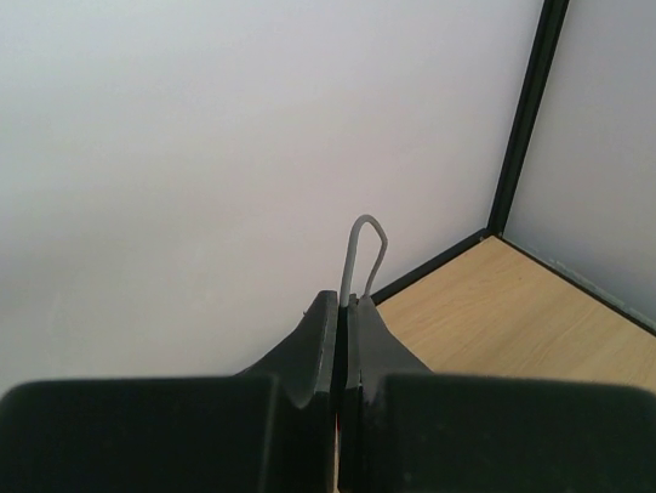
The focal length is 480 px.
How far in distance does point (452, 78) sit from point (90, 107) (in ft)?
1.714

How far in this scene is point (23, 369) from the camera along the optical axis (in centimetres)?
52.9

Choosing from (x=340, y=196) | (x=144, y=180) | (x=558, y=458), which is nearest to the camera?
(x=558, y=458)

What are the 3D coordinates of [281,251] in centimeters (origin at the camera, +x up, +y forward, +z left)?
(-0.8, 69.0, 6.6)

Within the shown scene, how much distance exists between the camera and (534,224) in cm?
98.7

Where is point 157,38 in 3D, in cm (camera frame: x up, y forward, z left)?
(19.1, 44.0, 15.7)

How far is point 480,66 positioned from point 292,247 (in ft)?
1.380

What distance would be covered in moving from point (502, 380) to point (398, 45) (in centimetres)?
65.7

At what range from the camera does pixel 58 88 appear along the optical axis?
41.2 cm

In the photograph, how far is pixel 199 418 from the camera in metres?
0.032

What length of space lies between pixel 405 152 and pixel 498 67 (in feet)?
0.750

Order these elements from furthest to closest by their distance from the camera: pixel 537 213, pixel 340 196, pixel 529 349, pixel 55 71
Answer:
pixel 537 213 > pixel 529 349 > pixel 340 196 > pixel 55 71

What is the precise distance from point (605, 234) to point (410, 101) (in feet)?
1.545

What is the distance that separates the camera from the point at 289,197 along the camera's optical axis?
64.4 centimetres

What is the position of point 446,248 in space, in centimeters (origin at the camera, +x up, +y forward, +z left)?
(-0.4, 99.9, -25.2)

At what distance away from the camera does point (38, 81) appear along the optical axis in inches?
15.77

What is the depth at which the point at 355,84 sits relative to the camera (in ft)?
2.017

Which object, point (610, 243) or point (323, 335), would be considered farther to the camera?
point (610, 243)

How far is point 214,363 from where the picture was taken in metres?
0.725

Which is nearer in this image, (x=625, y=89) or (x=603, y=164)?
(x=625, y=89)

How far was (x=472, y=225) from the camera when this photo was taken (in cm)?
102.1

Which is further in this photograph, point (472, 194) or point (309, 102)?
point (472, 194)

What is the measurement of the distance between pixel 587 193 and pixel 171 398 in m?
0.971
